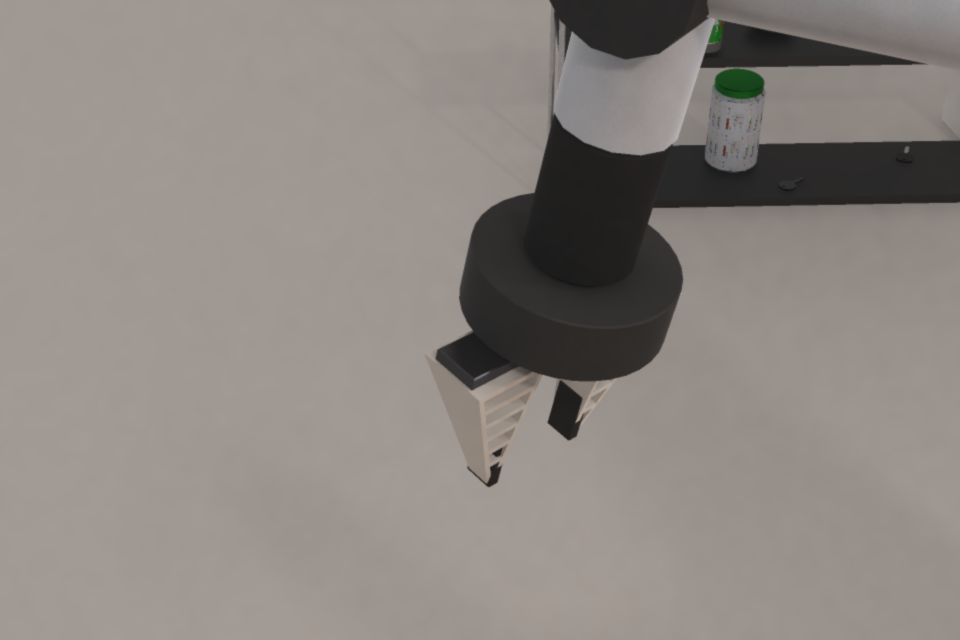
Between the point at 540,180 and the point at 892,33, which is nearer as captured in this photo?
the point at 892,33

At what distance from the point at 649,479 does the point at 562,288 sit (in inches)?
53.25

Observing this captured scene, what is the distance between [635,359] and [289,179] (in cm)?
194.3

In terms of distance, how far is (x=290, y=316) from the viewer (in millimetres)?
2135

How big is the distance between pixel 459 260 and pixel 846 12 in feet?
6.023

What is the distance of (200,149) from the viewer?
2.513 m

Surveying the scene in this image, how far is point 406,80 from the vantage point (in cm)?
270.8

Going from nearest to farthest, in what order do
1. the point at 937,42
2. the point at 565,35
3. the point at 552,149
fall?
the point at 937,42 → the point at 552,149 → the point at 565,35

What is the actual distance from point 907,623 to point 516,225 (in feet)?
4.151

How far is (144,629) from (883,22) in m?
1.421

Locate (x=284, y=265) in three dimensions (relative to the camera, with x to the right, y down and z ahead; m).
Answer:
(-0.300, -0.084, 2.237)

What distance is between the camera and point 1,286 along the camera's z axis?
219.6cm

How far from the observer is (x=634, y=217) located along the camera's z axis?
521 millimetres

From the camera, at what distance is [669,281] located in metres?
0.552

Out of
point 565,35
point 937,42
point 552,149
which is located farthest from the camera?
point 565,35

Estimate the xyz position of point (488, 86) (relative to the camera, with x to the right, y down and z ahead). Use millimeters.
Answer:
(16, -430, 2688)

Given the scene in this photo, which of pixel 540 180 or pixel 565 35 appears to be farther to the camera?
pixel 565 35

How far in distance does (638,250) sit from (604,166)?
0.050 metres

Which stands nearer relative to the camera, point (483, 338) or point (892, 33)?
point (892, 33)

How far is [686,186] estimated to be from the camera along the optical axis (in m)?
2.382

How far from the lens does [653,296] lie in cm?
54.4

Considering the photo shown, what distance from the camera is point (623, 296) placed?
540 mm

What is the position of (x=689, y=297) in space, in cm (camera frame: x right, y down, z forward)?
(31.2, -3.3, 216.8)
